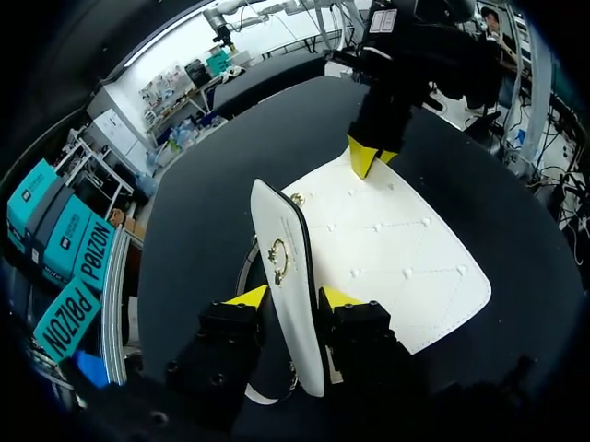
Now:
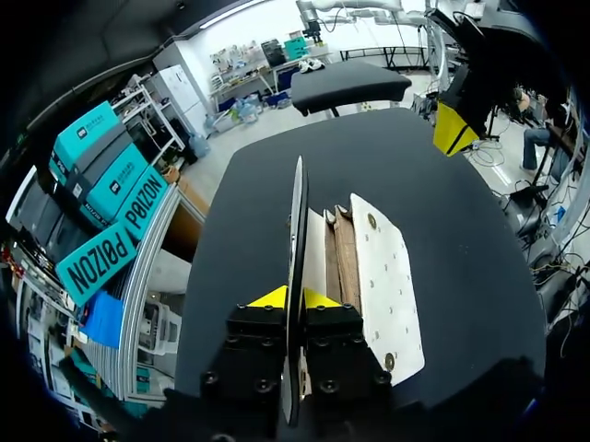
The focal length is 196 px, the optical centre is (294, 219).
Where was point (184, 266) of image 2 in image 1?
hidden
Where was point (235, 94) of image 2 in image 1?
[170, 124]
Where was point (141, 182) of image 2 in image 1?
[89, 232]
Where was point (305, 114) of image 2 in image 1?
[230, 118]
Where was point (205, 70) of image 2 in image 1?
[136, 108]
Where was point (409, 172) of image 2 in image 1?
[335, 124]
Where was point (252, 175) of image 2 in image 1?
[177, 188]
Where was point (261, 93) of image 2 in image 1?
[194, 117]
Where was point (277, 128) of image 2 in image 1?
hidden
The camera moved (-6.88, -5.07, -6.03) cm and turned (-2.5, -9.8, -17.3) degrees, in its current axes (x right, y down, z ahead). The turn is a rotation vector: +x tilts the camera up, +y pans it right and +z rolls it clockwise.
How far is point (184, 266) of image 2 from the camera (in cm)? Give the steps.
In image 1: hidden, so can't triangulate
Depth ≈ 109.2 cm
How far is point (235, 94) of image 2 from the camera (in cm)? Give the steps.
In image 1: (170, 124)
Lens distortion: too large to triangulate
Depth ≈ 352.0 cm
